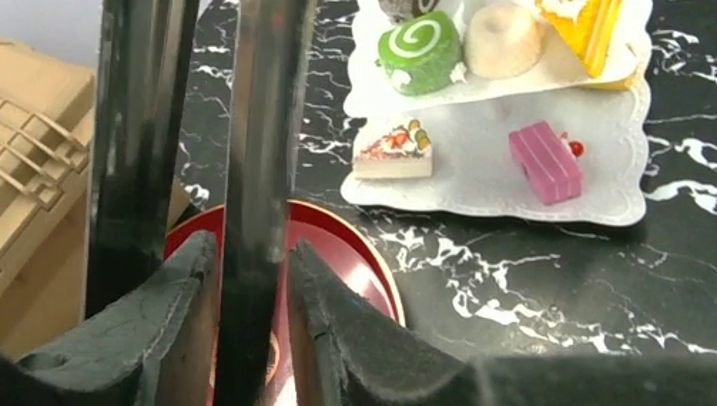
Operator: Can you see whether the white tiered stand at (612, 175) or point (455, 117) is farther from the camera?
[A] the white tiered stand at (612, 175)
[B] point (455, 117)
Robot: B
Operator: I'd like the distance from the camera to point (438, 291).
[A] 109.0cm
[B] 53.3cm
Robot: B
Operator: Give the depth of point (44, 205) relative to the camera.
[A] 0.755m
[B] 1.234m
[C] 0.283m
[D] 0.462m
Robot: D
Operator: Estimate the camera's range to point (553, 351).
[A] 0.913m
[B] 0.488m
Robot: B
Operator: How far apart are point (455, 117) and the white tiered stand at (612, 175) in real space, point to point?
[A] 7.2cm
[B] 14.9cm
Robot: B
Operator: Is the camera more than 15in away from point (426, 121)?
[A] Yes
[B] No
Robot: A
